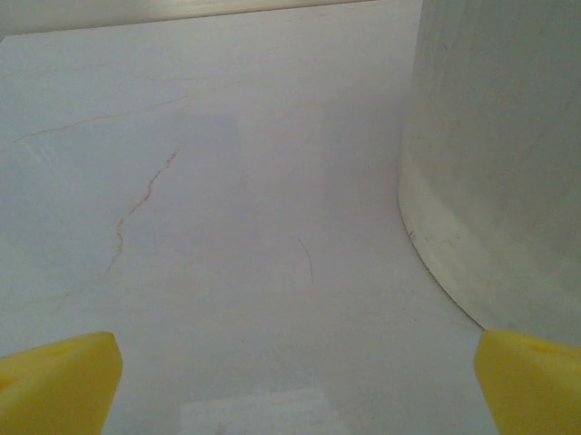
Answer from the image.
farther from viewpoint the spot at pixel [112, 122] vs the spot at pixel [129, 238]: The spot at pixel [112, 122].
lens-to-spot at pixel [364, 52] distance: 316 mm.
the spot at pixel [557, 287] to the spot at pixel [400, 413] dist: 72 mm.
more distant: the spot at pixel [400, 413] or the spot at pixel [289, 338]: The spot at pixel [289, 338].
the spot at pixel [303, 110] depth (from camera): 267 mm.
